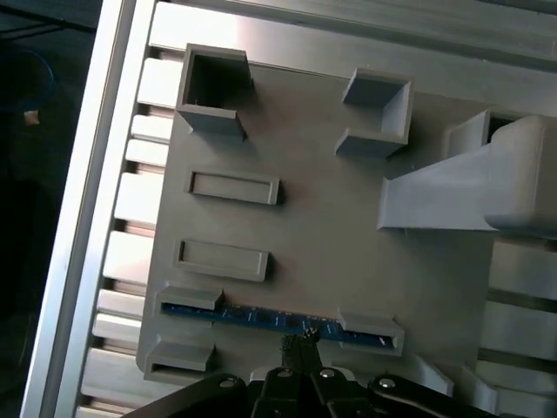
Q1. What's the depth of point (346, 53) in this frame? Use centimetres.
A1. 23.0cm

Q2. For this image, determine the depth of point (462, 263). Use centimetres.
A2. 22.1cm

Q3. What's the spatial distance between point (46, 165) and point (346, 53)? Use centimetres.
A3. 114.3cm

Q4. Is point (46, 165) farther from the camera than point (340, 212), or is it the other way around?
A4. point (46, 165)

Q5. What's the camera's distance to point (433, 140)? Use centimetres.
A5. 22.3cm

